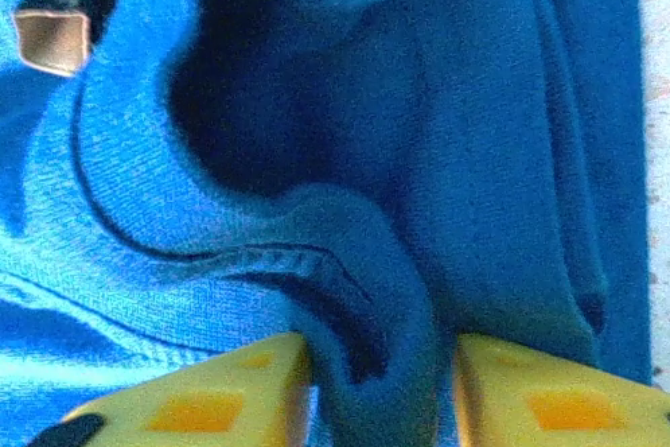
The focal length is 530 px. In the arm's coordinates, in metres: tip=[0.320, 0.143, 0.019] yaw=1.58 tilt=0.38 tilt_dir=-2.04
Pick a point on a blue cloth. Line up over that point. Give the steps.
Blue cloth: pixel (349, 124)
Where the gripper would land: (381, 358)
Offset right in the picture ≈ -0.007 m
Offset up in the picture ≈ 0.041 m
Picture right, in the arm's axes = (cos(yaw), sin(yaw)) = (cos(1.58), sin(1.58)) = (-0.009, 1.000)
Picture up, in the arm's axes = (-sin(yaw), cos(yaw)) = (-1.000, -0.009)
Move = offset right × picture right + offset up × picture up = -0.007 × (-0.009, 1.000) + 0.041 × (-1.000, -0.009) = (-0.041, -0.007) m
Goal = tip + move = (0.320, 0.143) + (-0.041, -0.007) = (0.279, 0.136) m
Distance to move = √((-0.041)² + (-0.007)²) = 0.042 m
Lined up to begin with (within 0.02 m)? 0.042 ≥ 0.02, so no
